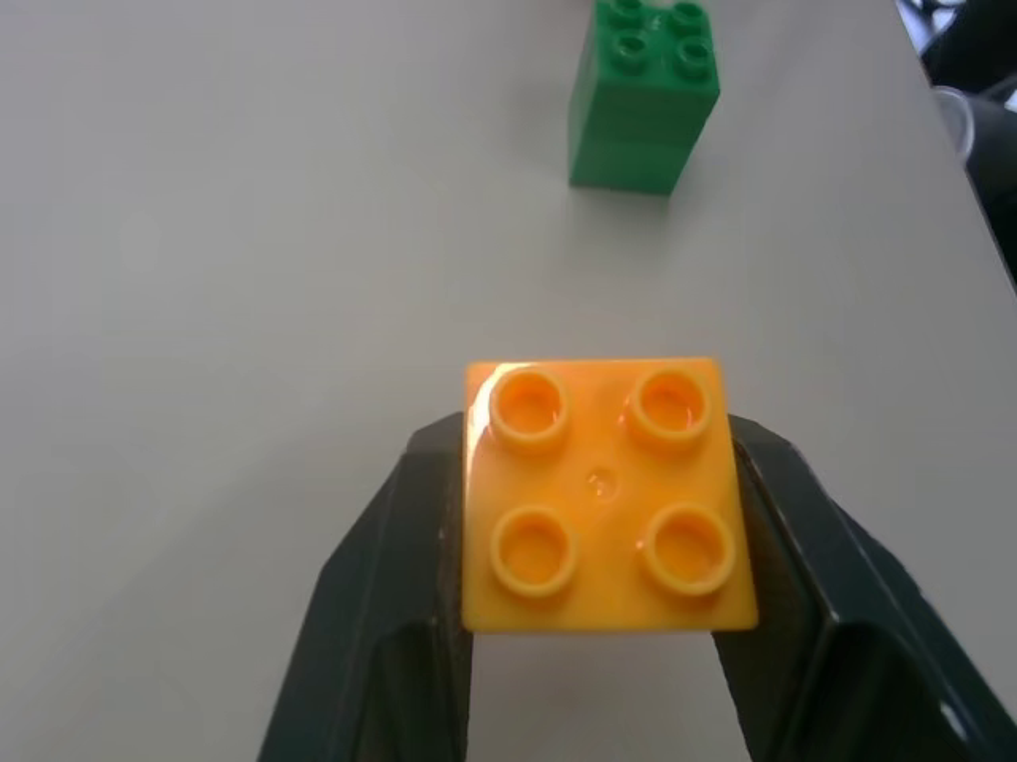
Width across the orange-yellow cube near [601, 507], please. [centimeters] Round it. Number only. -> 3
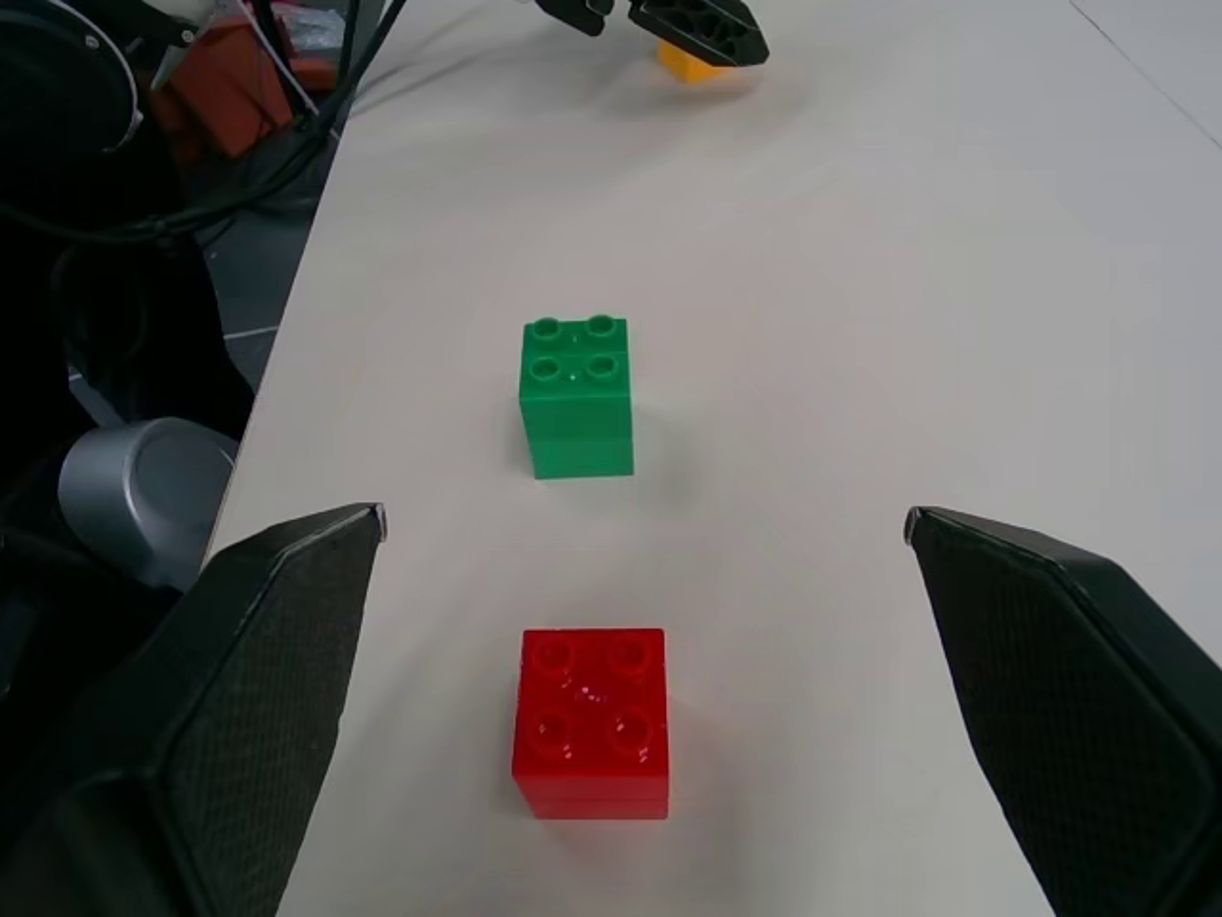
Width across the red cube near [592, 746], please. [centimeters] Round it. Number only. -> 3
